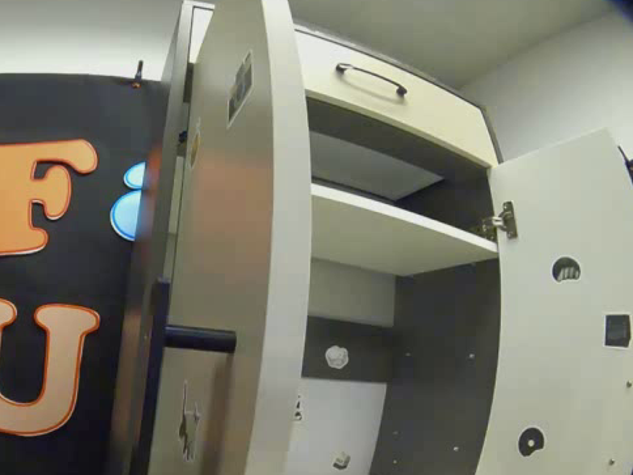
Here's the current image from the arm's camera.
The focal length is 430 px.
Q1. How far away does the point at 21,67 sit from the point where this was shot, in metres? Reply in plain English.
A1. The distance between the lens and the point at 21,67 is 0.681 metres.

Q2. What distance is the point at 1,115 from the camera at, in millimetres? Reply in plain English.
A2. The distance from the camera to the point at 1,115 is 576 millimetres.

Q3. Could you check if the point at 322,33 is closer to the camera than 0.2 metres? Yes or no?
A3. No

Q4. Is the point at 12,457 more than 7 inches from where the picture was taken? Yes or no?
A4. Yes

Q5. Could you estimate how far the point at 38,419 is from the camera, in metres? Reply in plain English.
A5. Relative to the camera, the point at 38,419 sits at a depth of 0.447 metres.

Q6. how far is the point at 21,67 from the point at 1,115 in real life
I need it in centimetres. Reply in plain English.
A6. The Euclidean distance from the point at 1,115 to the point at 21,67 measures 20.9 centimetres.

